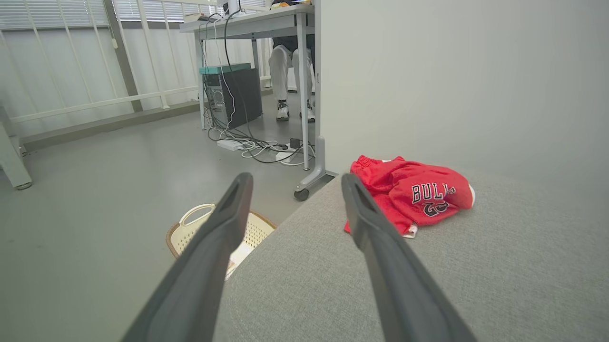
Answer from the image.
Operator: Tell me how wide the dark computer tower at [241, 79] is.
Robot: about 0.473 meters
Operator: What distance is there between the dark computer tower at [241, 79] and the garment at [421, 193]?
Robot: about 1.938 meters
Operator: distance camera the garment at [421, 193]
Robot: about 0.309 meters
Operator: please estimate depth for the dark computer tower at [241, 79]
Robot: about 1.953 meters
